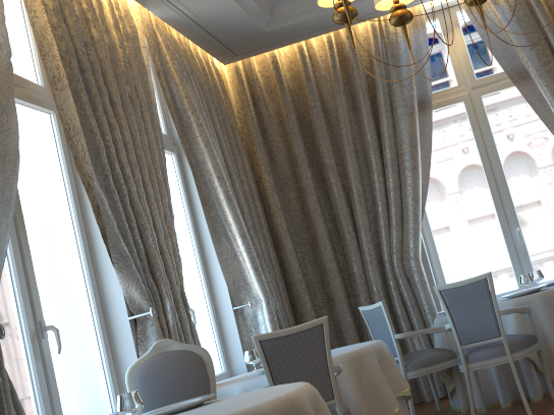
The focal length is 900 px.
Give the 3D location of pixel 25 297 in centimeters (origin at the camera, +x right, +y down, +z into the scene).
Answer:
(-146, 52, 547)

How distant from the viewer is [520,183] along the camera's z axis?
1586cm

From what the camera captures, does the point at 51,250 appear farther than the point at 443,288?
No

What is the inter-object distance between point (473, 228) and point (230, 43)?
8.04 meters

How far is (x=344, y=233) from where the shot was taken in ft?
31.3

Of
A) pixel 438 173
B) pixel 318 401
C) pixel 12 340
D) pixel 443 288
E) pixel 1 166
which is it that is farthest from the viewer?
pixel 12 340

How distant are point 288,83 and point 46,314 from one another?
4.50m

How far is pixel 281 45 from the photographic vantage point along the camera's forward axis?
9.84m

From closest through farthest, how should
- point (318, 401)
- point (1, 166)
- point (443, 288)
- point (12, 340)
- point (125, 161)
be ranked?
point (318, 401) < point (1, 166) < point (125, 161) < point (443, 288) < point (12, 340)

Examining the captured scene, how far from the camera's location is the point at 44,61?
6.06 m

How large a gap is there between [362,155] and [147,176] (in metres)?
3.54

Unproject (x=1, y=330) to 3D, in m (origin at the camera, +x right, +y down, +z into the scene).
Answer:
(-1.31, 0.58, 4.48)

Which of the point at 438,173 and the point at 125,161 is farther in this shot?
the point at 438,173

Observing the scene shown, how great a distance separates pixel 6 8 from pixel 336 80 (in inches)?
156

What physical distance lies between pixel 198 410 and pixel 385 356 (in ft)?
8.05

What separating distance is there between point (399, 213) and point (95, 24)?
13.1 ft

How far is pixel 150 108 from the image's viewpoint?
7416 millimetres

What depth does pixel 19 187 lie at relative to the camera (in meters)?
6.64

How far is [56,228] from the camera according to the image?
6.55m

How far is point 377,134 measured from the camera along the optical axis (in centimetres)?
980

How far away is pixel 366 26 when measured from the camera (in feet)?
32.5

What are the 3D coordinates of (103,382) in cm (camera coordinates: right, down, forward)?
(-116, 117, 628)
